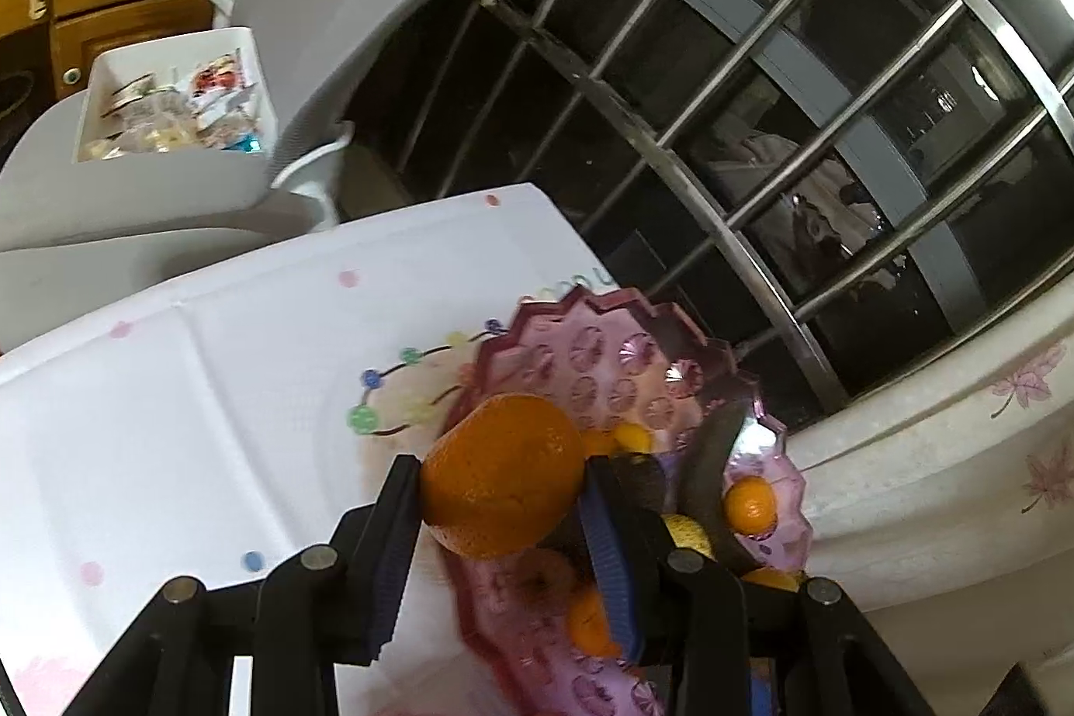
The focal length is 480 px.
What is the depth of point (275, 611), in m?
0.06
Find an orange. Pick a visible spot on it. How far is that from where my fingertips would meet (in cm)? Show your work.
Where the fingertips would meet: pixel (494, 474), depth ≈ 13.1 cm
Orange: pixel (504, 475), depth ≈ 10.3 cm
Forward = object depth − fingertip depth = 10.3 − 13.1 = -2.8 cm
Right of the fingertips ≈ 0.2 cm
Down from the fingertips ≈ -0.7 cm
Straight-line distance = √(forward² + right² + down²) = √((-2.8)² + 0.2² + (-0.7)²) = 2.9 cm
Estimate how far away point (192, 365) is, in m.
0.23
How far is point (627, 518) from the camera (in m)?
0.09
